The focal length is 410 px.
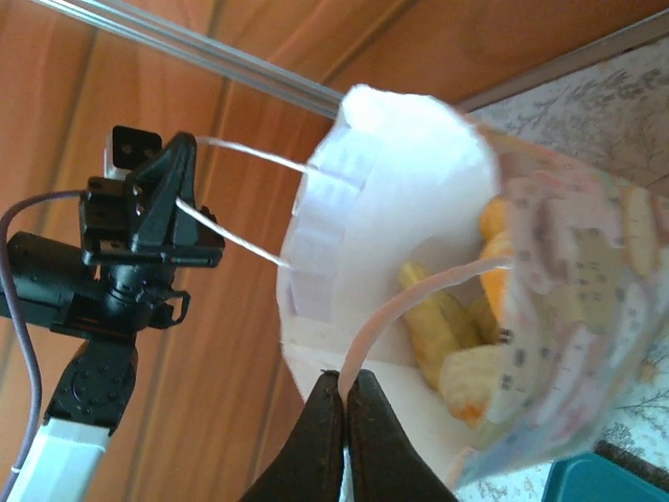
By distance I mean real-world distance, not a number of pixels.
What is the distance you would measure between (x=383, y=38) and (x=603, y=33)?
0.264 m

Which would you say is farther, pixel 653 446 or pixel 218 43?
pixel 218 43

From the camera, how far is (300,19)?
0.557 meters

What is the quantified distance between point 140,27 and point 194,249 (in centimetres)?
51.3

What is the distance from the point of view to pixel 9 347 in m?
0.585

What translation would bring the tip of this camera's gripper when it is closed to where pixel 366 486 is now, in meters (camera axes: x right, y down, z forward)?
(0.002, -0.001, -0.041)

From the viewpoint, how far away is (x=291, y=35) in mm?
598

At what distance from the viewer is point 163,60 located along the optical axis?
658 mm

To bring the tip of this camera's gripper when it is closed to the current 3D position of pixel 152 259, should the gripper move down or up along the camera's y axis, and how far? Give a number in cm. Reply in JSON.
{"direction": "up", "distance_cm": 2.8}

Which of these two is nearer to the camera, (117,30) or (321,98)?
(117,30)

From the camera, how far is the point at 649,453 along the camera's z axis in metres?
0.317

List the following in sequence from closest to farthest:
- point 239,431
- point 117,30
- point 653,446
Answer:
point 653,446
point 117,30
point 239,431

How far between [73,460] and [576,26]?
654 millimetres

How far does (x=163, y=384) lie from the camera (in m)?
0.677

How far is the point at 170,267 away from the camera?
1.073 feet

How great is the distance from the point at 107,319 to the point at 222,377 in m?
0.405

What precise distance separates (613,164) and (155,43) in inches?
26.02

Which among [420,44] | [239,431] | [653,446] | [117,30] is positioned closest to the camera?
[653,446]

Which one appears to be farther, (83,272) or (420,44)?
(420,44)

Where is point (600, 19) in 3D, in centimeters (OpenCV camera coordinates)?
(28.3, -25.2, 43.2)

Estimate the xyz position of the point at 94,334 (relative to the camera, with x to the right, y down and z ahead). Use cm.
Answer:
(-20.4, 6.7, 34.1)

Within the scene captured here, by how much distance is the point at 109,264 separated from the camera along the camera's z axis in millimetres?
287

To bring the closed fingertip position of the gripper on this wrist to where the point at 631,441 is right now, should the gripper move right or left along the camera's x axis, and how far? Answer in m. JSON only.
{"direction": "right", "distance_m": 0.240}

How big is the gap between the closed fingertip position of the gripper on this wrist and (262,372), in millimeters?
696

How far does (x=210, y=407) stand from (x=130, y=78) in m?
0.562

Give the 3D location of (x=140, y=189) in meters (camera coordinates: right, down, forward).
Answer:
(-0.145, -0.048, 0.299)

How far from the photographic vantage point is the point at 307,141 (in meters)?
0.768
